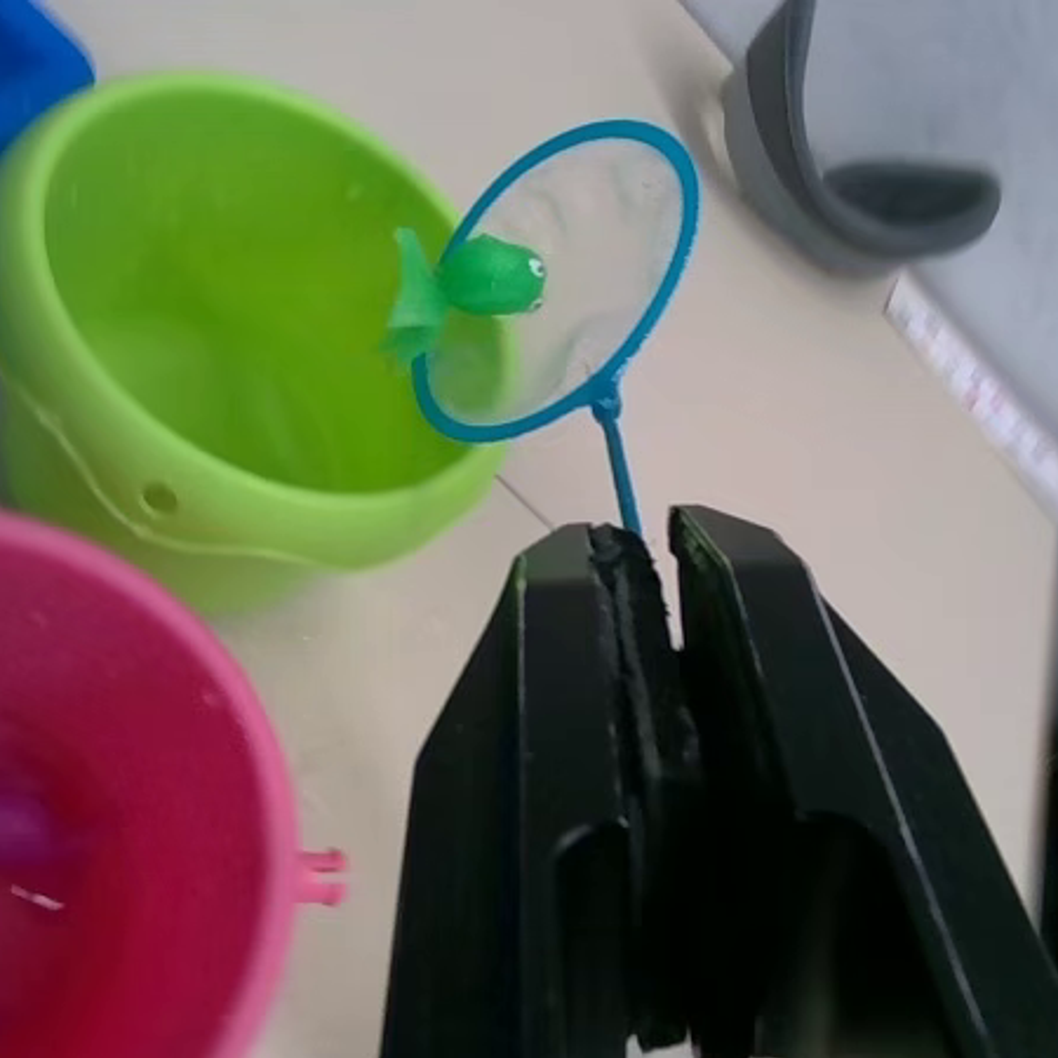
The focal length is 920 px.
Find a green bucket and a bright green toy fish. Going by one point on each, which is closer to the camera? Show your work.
Green bucket: pixel (245, 410), depth ≈ 26.1 cm
Bright green toy fish: pixel (490, 276), depth ≈ 19.6 cm
Depths: 19.6 < 26.1
Closer to the camera: bright green toy fish
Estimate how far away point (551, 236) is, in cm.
19.7
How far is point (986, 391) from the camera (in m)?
0.65
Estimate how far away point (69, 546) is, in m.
0.15
